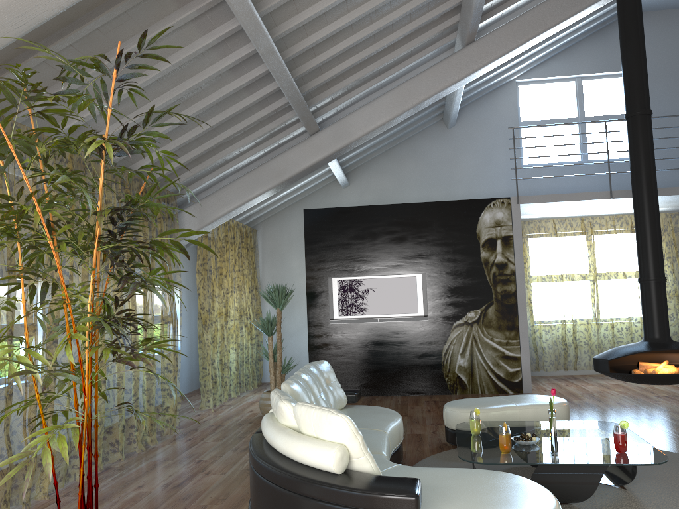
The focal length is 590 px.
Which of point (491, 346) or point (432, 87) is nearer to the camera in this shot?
point (432, 87)

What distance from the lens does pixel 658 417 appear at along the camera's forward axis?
589cm

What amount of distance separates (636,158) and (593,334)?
9.22 m

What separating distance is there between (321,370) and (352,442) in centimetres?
215

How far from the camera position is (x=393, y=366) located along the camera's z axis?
312 inches

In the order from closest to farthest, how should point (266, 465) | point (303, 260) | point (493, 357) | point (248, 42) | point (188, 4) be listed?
point (266, 465), point (188, 4), point (248, 42), point (493, 357), point (303, 260)

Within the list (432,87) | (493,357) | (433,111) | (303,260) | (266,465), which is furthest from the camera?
(303,260)

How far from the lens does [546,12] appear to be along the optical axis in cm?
645

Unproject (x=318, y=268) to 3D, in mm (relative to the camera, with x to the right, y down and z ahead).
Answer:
(-290, 198, 8164)

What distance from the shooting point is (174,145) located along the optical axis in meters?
5.70

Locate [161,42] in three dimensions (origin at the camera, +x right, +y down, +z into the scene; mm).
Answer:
(-1267, -1512, 4183)

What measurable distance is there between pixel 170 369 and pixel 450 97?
8.66 meters

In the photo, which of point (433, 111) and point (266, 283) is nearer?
point (433, 111)

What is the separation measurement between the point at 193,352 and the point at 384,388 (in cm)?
320

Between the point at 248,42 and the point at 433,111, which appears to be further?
the point at 433,111

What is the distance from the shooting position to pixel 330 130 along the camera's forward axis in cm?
665

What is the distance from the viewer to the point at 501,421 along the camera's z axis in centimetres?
455

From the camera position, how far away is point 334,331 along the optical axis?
8.07 metres

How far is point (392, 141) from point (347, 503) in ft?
26.0

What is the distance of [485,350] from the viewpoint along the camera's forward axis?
781 cm

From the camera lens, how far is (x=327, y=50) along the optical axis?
18.3ft

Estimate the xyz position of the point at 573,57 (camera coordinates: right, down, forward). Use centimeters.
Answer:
(383, -321, 961)

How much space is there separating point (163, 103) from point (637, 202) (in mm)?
4482
